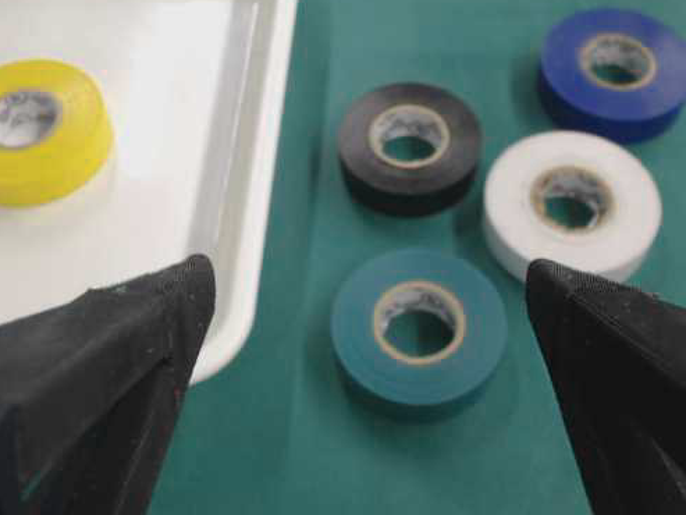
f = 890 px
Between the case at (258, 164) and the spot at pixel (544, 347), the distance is 23.7 cm.
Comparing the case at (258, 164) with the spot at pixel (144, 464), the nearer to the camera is the spot at pixel (144, 464).
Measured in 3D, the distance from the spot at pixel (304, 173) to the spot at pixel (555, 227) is 12.2 cm.
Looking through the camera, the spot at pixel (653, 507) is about 12.5 cm away.
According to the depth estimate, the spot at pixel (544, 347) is 15.5 cm from the camera.
